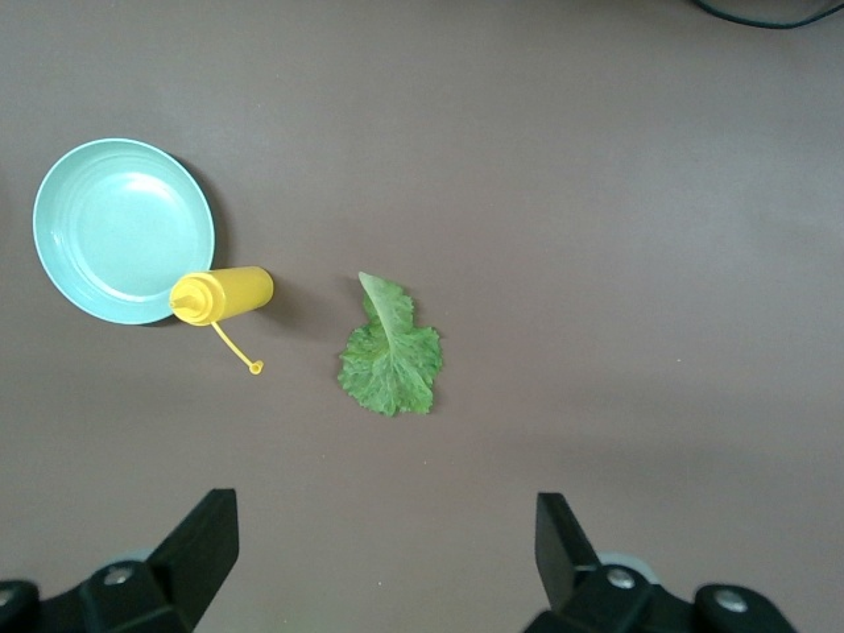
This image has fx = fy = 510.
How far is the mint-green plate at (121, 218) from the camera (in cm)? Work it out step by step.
Physical span ≈ 19.6 cm
Opposite edges: (65, 296), (176, 162)
Span in the image = sqrt((176 - 65)^2 + (296 - 162)^2) = 174 px
Distance = focal length * physical span / span in the image = 510 * 19.6 / 174 = 57.4 cm
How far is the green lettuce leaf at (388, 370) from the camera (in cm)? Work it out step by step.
Physical span ≈ 13.9 cm
Opposite edges: (379, 411), (406, 296)
Span in the image = sqrt((406 - 379)^2 + (411 - 296)^2) = 118 px
Distance = focal length * physical span / span in the image = 510 * 13.9 / 118 = 60.1 cm
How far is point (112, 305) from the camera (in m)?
0.57
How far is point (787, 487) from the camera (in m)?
0.60
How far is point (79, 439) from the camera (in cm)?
61.3
